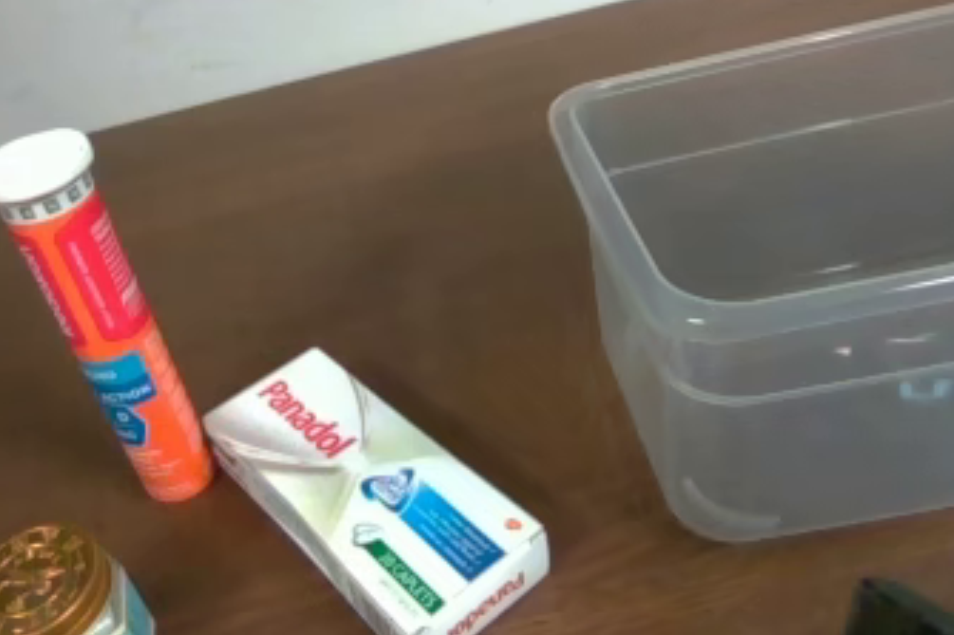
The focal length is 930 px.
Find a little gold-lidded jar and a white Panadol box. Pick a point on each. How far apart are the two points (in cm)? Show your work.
Little gold-lidded jar: pixel (58, 616), depth ≈ 24.3 cm
White Panadol box: pixel (425, 545), depth ≈ 26.7 cm
Gap across the image ≈ 9.8 cm
Depth gap = 26.7 - 24.3 = 2.4 cm
Distance = √(gap across the image² + depth gap²) = √(9.8² + 2.4²) = 10.1 cm
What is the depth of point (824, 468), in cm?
25.4
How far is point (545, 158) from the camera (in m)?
0.472
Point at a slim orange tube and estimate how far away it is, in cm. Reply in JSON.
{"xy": [32, 177], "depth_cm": 25.5}
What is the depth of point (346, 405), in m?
0.317
